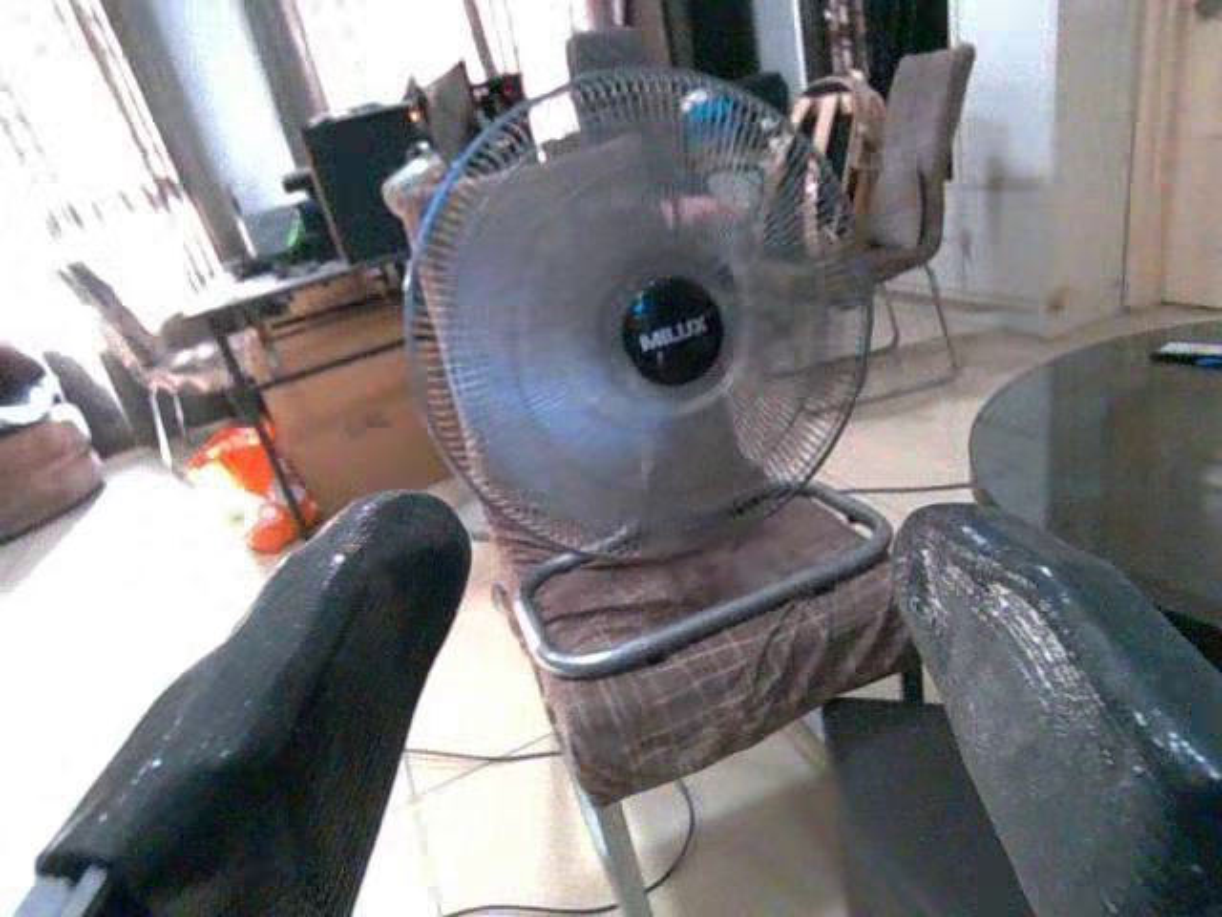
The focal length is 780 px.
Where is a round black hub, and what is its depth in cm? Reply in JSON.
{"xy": [671, 335], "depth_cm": 69.1}
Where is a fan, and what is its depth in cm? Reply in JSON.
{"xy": [640, 308], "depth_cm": 68.8}
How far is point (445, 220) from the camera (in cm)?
66.4
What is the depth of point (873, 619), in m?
0.775
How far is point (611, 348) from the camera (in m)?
0.686
